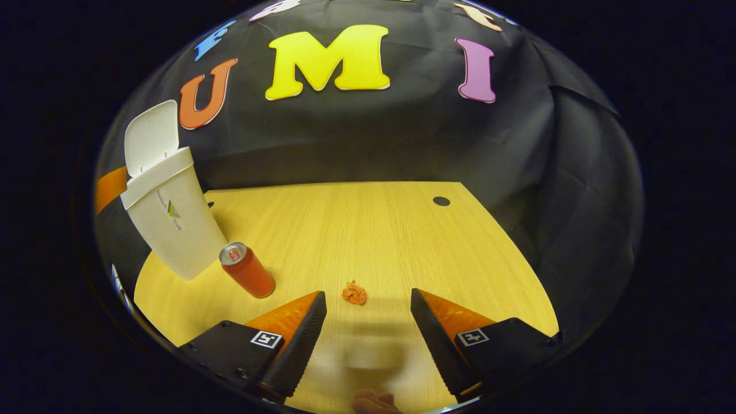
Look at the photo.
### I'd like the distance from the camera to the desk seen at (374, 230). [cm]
43.4 cm

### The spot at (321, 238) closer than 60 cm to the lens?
yep

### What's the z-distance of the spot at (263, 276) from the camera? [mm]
253 mm

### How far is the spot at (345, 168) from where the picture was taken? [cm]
59.7 cm

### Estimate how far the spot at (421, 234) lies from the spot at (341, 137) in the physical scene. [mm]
386 mm

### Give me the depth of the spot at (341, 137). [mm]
505 mm

